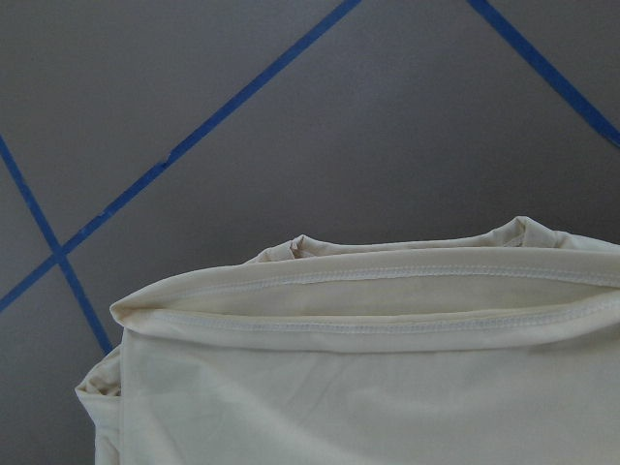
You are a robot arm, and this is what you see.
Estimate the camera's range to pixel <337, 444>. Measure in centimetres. Measured from the camera, pixel <337, 444> is 30.0 centimetres away.
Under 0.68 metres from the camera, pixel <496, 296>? Yep
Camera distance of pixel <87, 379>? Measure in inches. Pixel <87, 379> lies at roughly 14.4 inches from the camera.
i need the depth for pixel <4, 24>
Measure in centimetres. Pixel <4, 24> is at a depth of 45.3 centimetres.
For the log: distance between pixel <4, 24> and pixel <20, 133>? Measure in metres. Pixel <20, 133> lies at a distance from pixel <4, 24> of about 0.125 metres.
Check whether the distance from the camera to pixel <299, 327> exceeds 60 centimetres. Nope
